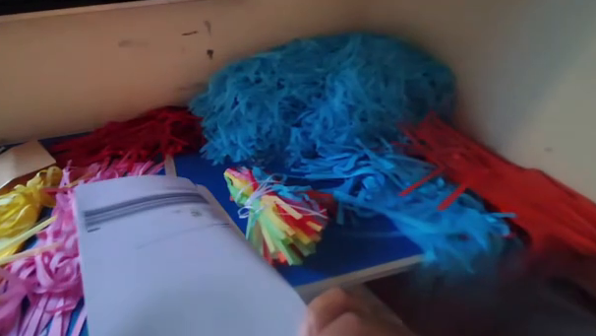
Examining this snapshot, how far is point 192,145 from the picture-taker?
0.689 m

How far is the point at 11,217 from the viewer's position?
499 millimetres

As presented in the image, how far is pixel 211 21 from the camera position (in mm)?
615

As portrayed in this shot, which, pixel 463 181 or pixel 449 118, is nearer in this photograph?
pixel 463 181

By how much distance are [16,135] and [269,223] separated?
71.9cm

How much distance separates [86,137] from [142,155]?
0.589 ft

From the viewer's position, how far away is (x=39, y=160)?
59.2cm

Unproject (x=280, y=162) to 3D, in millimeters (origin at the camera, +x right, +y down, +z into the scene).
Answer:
(-39, -16, 672)

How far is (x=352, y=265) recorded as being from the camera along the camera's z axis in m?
0.503

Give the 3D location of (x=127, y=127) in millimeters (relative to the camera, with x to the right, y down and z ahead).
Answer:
(-414, -120, 691)

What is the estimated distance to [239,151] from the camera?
2.164 feet

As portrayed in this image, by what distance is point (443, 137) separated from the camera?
0.708 metres

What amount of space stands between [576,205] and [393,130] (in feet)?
0.885

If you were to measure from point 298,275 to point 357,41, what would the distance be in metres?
0.599

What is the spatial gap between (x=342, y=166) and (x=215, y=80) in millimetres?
353

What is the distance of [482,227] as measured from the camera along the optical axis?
55.1 centimetres

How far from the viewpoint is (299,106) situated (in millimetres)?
652

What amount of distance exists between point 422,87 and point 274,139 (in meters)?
0.329

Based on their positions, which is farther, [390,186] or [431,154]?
[431,154]

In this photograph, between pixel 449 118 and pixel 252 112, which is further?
pixel 449 118

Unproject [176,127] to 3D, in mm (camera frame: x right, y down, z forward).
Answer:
(-288, -120, 700)
